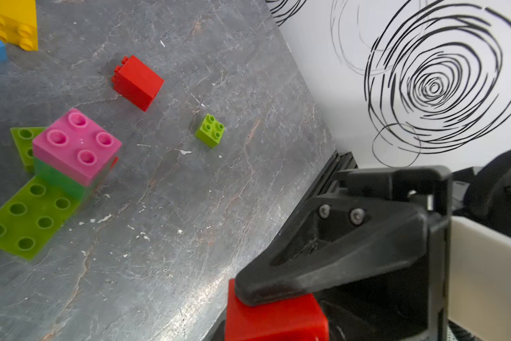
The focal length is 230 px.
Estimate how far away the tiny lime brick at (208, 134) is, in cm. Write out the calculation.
True size ≈ 3.6 cm
Opposite edges: (204, 142), (217, 121)
Size in the image = √((217 − 204)² + (142 − 121)²) = 25 px
Distance = focal length × true size ÷ size in the image = 230 × 3.6 ÷ 25 = 33.1 cm
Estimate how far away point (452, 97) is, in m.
0.513
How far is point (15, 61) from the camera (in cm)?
21.5
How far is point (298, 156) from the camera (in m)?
0.504
